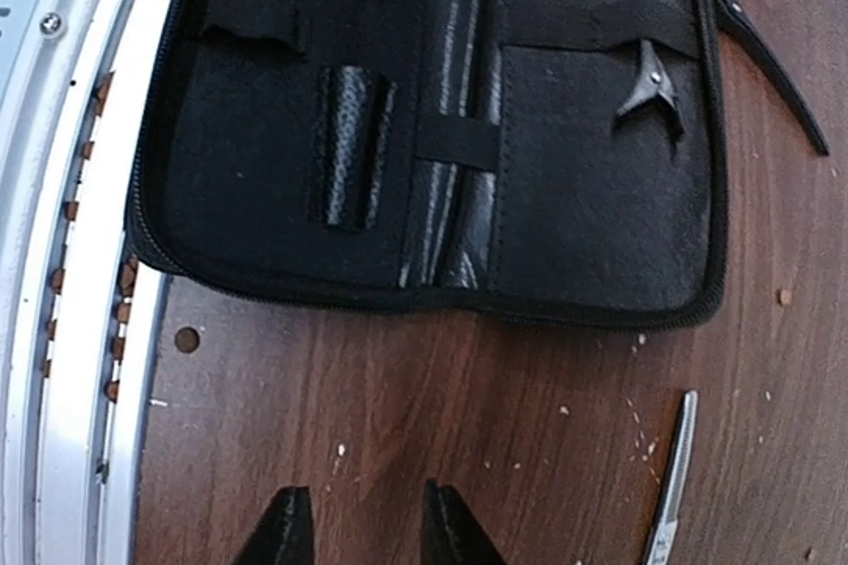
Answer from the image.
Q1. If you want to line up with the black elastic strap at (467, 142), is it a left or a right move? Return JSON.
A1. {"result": "right"}

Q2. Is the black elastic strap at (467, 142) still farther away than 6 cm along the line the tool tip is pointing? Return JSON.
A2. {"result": true}

